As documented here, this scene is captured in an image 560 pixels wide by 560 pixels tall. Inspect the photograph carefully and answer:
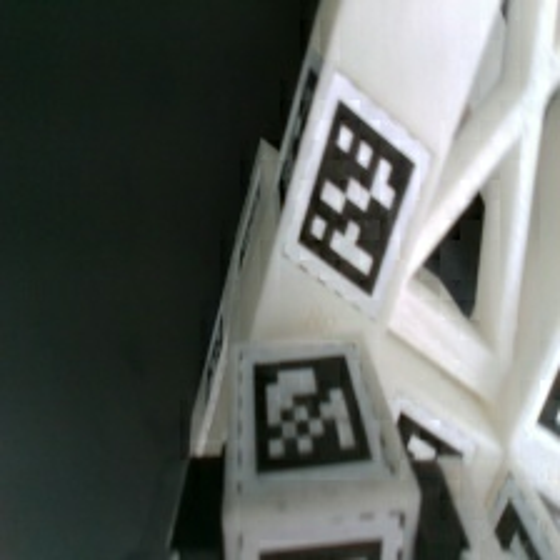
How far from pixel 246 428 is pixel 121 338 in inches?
5.92

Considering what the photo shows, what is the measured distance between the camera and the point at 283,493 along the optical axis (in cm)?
5.9

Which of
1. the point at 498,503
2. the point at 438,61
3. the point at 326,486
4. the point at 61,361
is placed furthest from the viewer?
the point at 61,361

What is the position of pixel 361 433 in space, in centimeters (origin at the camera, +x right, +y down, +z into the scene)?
(1.3, 1.5, 6.7)

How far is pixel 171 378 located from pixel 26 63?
0.102 metres

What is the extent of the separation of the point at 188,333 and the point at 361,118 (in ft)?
0.454

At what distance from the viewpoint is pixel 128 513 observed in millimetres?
219

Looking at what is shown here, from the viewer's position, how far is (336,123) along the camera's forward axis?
82 mm

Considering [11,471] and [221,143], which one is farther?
[11,471]

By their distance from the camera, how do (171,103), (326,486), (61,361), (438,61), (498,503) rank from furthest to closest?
1. (61,361)
2. (171,103)
3. (498,503)
4. (438,61)
5. (326,486)

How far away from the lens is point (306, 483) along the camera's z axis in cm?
6.0

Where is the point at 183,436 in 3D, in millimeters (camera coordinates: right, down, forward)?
(-54, 49, 212)

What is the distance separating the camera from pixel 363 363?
78 millimetres

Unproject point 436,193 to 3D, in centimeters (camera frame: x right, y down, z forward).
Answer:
(3.7, -1.1, 9.7)

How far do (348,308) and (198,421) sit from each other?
0.383ft

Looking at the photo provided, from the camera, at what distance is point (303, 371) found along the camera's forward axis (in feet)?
0.251

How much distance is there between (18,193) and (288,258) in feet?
0.504

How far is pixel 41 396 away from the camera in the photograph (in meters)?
0.201

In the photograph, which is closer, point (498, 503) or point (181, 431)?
point (498, 503)

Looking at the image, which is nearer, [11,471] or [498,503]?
[498,503]

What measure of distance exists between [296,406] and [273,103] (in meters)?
0.123

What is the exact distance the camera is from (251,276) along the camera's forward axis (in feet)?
0.346

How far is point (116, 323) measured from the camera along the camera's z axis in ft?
0.643
